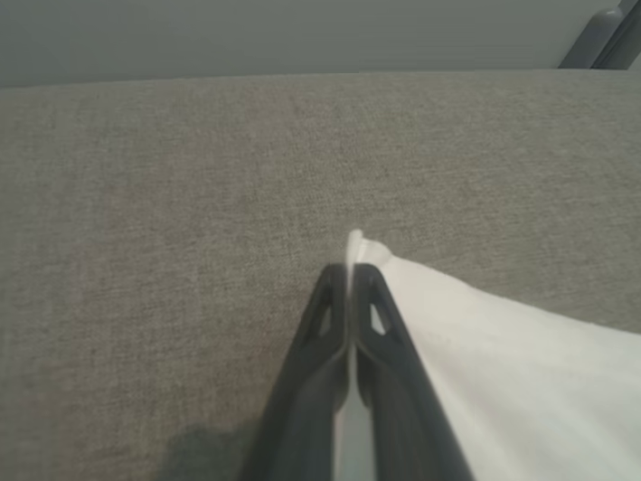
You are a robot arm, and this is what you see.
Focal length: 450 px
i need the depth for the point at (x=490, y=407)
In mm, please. ~120 mm
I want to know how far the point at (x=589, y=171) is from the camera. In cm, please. ~17.8 cm
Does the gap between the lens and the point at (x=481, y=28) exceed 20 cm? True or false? true
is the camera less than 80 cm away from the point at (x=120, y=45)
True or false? true
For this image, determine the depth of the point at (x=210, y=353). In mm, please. ~122 mm
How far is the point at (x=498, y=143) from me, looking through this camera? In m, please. ~0.180 m
